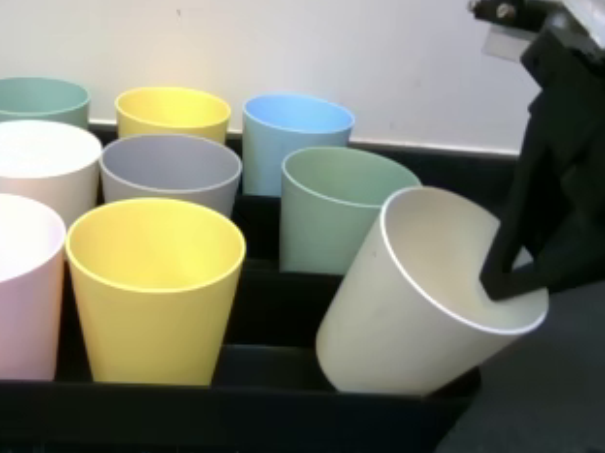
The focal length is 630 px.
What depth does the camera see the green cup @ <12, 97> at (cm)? 41.8 cm
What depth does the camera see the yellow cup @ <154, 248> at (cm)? 29.4 cm
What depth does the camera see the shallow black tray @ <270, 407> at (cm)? 26.7 cm
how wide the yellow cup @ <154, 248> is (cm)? 6.2 cm
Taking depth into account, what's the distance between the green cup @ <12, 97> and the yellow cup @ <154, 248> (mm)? 196 mm
